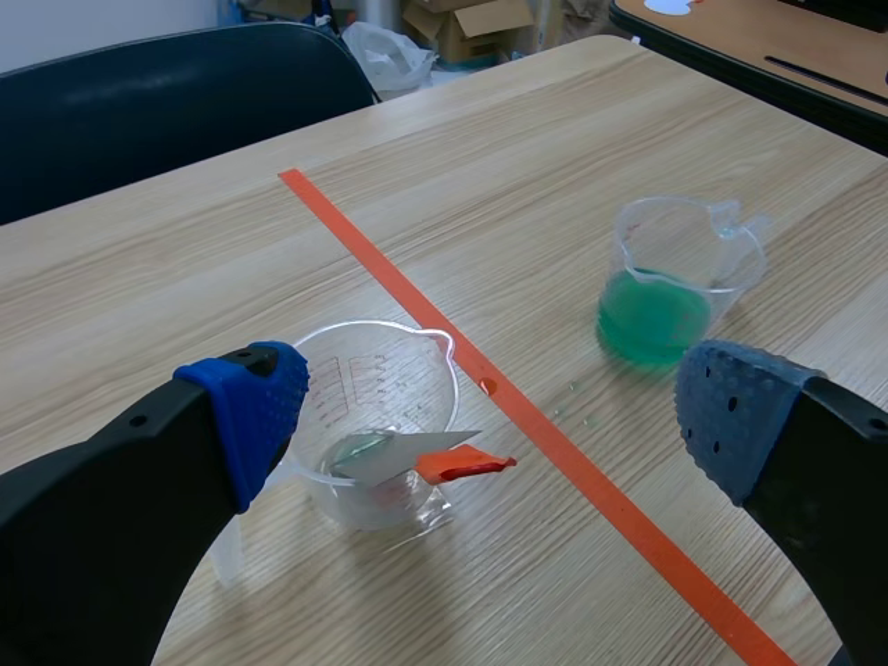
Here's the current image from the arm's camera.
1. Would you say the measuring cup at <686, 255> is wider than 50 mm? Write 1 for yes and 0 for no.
1
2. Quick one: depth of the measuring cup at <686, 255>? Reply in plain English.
The range from the camera to the measuring cup at <686, 255> is 393 mm.
